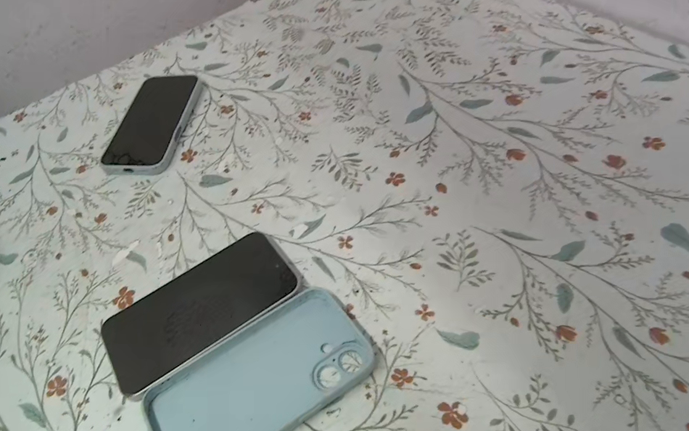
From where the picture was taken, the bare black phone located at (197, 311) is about 35.2 centimetres away.
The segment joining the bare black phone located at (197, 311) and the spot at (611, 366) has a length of 27.5 centimetres.
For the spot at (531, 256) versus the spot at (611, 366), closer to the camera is the spot at (611, 366).
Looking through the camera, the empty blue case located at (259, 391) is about 31.8 centimetres away.
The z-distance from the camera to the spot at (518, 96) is 50.7 centimetres.
